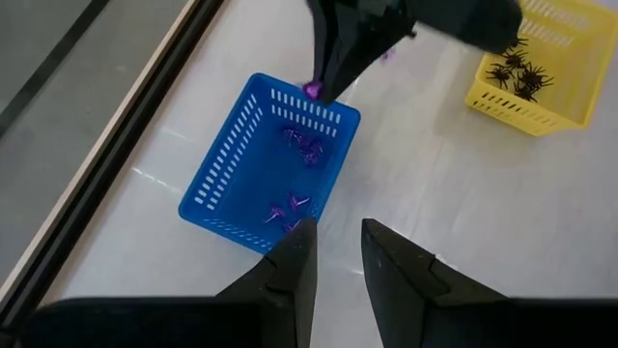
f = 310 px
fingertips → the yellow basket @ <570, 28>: 42.1 cm
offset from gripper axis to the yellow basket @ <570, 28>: right by 28.4 cm / up by 9.4 cm
